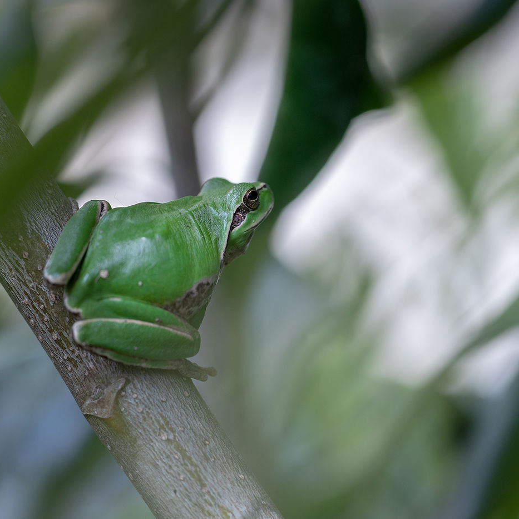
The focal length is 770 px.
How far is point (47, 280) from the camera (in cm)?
10.1
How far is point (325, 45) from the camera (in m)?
0.120
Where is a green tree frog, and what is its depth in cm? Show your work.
Pixel: (153, 270)
Edges: (72, 332), (265, 184)
Apparent size = √((265 - 72)² + (332 - 184)²) = 243 px
True size ≈ 3.8 cm
Depth = focal length × true size / apparent size = 770 × 3.8 / 243 = 12.0 cm
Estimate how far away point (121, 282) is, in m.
0.119
